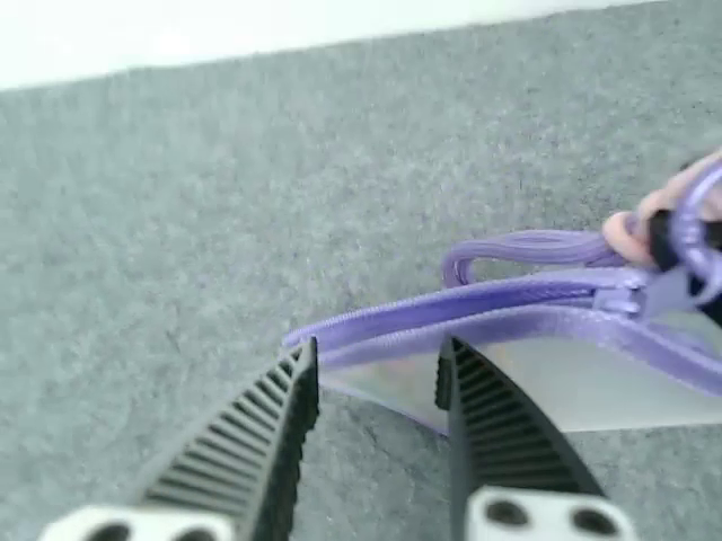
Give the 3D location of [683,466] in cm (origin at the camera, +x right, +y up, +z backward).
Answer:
(19.2, -11.5, -30.2)

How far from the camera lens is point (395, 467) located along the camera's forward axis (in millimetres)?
304

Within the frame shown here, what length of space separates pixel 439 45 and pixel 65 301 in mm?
388

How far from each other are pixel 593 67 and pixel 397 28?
18.5 centimetres

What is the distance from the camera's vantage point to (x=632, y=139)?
16.81 inches

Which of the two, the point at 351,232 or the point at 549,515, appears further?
the point at 351,232

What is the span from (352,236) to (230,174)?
0.115 metres

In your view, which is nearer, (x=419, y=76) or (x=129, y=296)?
(x=129, y=296)

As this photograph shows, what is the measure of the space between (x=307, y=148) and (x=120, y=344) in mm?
208

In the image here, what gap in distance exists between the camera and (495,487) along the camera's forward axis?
79mm

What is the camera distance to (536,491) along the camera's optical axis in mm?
79

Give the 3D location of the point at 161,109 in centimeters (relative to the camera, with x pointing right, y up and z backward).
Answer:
(-17.2, 14.1, -44.6)

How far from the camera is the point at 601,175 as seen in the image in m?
0.409

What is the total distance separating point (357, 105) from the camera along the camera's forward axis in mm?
448

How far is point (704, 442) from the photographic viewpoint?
308 millimetres

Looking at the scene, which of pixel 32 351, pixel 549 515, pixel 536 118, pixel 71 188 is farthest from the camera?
pixel 536 118

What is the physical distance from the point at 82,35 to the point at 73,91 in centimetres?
5.1

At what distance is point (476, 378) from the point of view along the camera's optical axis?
11.1 cm

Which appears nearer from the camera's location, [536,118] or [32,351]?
[32,351]

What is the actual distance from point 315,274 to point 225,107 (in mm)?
187

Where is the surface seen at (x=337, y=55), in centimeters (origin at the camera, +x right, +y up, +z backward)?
(-2.0, 20.2, -47.9)

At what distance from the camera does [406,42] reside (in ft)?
1.598

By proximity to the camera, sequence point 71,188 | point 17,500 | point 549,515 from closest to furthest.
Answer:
1. point 549,515
2. point 17,500
3. point 71,188
